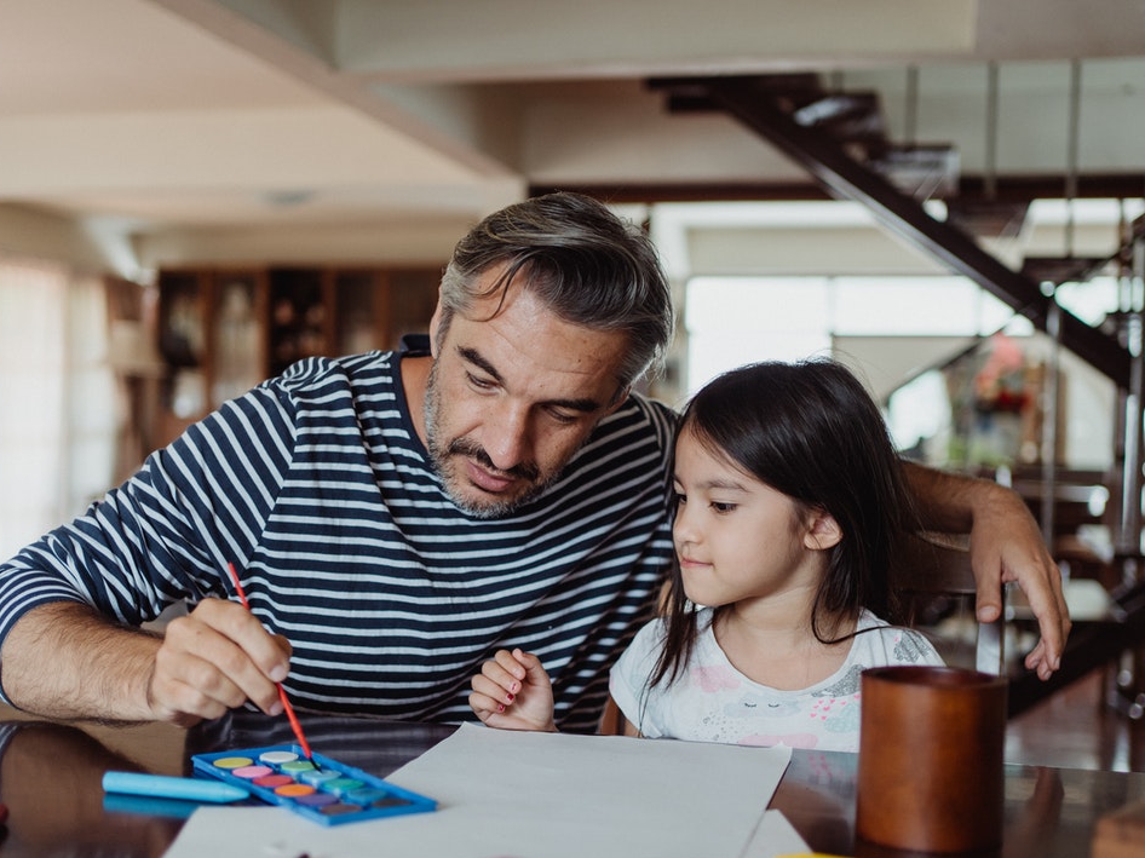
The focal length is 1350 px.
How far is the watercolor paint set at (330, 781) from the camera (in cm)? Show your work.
Edges: (193, 756), (437, 804)
True span ~ 16.9 cm
Apparent span = sqrt((437 - 193)**2 + (804 - 756)**2) = 249 px
Depth = focal length * true span / apparent span = 1350 * 16.9 / 249 = 91.6 cm
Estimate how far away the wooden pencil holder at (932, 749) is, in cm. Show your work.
Edges: (931, 666), (931, 854)
True span ~ 11.4 cm
Apparent span = 854 - 666 = 188 px
Depth = focal length * true span / apparent span = 1350 * 11.4 / 188 = 81.9 cm
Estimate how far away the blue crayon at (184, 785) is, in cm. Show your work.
Edges: (102, 781), (250, 796)
True span ~ 10.3 cm
Apparent span = sqrt((250 - 102)**2 + (796 - 781)**2) = 149 px
Depth = focal length * true span / apparent span = 1350 * 10.3 / 149 = 93.3 cm
